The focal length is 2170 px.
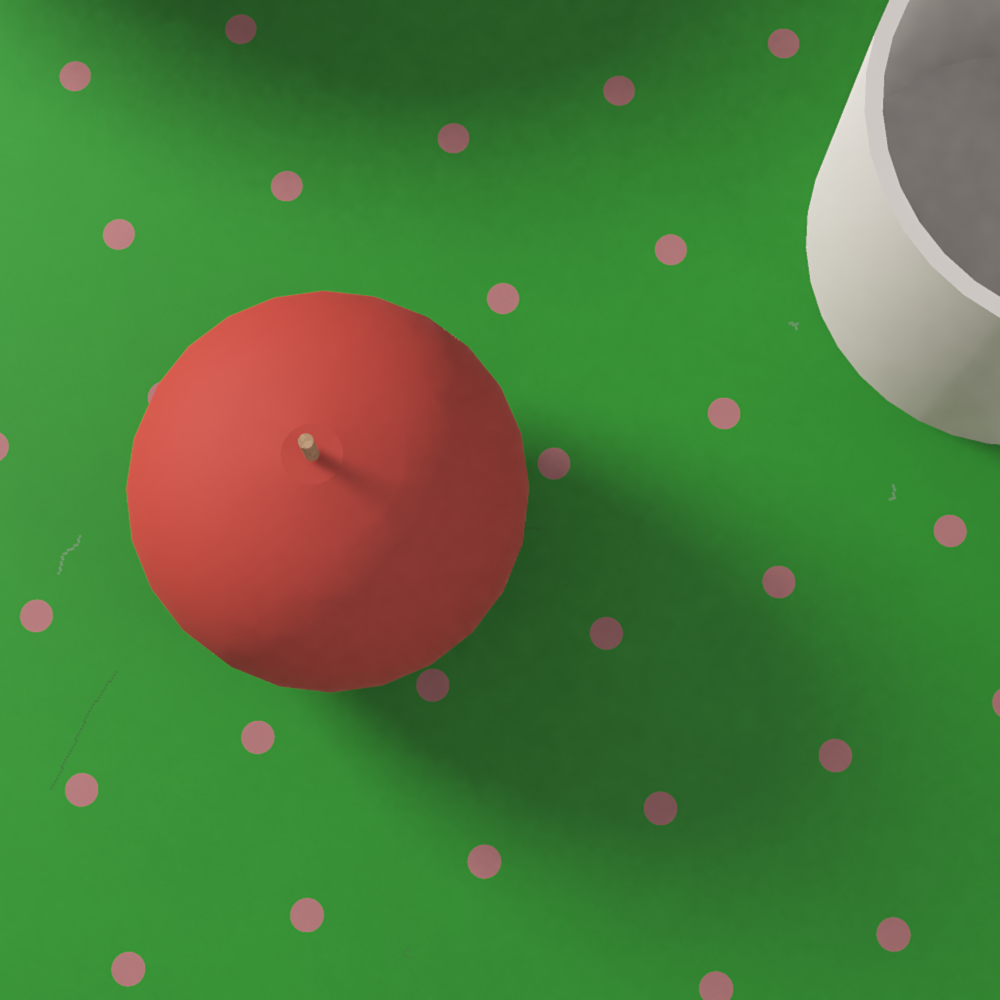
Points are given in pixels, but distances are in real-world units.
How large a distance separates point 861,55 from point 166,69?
0.463ft

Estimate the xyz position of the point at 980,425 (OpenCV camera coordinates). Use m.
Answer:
(0.091, -0.014, 0.413)

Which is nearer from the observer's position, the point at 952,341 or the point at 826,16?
the point at 952,341

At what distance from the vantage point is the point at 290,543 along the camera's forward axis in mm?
358

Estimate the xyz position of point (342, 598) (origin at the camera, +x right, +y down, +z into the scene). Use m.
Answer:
(-0.026, 0.016, 0.361)

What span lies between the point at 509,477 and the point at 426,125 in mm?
96

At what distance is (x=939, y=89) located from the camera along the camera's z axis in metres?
0.434

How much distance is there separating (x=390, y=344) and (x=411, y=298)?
6.4cm

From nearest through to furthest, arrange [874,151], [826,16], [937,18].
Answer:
[874,151] < [937,18] < [826,16]

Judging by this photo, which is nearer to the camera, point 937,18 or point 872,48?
point 872,48

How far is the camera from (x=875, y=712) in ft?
1.363

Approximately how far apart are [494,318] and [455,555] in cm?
7.9

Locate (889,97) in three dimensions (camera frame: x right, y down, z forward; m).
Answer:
(0.078, -0.080, 0.434)

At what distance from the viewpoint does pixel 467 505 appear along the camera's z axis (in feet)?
1.201

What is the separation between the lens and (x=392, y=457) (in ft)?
1.180

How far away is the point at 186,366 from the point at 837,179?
121mm

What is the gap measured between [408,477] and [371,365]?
0.067ft

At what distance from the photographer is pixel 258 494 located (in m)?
0.358

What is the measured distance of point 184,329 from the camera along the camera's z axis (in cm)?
43.1

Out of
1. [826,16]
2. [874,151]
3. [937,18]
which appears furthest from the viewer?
[826,16]

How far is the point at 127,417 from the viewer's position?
428 mm

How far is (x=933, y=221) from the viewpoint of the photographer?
0.429m
